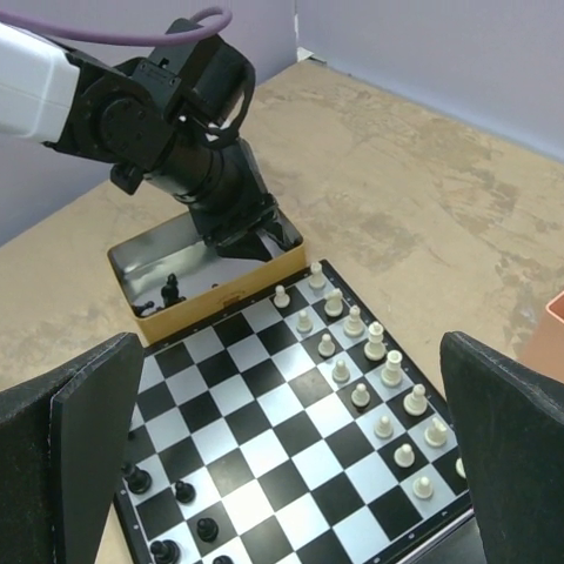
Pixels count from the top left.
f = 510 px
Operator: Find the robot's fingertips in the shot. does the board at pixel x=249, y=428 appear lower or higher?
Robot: In the shot, the board at pixel x=249, y=428 appears lower than the robot's fingertips.
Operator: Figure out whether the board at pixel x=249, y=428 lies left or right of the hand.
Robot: Left for the board at pixel x=249, y=428.
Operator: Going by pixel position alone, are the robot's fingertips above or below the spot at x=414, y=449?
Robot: In the 2D image, the robot's fingertips are above the spot at x=414, y=449.
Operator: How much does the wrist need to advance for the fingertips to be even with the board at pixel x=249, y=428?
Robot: Around 4 inches forward.
